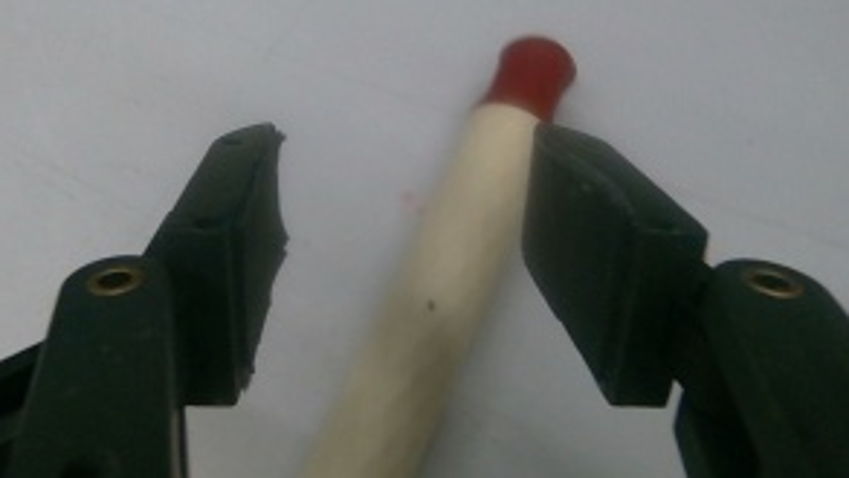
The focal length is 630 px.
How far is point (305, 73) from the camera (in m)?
0.197
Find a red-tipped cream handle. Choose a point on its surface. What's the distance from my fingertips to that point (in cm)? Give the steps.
Where the fingertips would meet: at (402, 192), depth ≈ 11.2 cm
Red-tipped cream handle: at (372, 441), depth ≈ 12.5 cm
Forward = object depth - fingertip depth = 12.5 - 11.2 = 1.3 cm
Right of the fingertips ≈ -0.5 cm
Down from the fingertips ≈ 5.0 cm
Straight-line distance = √(forward² + right² + down²) = √(1.3² + (-0.5)² + 5.0²) = 5.2 cm
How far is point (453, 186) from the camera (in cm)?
15.9
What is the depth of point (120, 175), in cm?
17.8
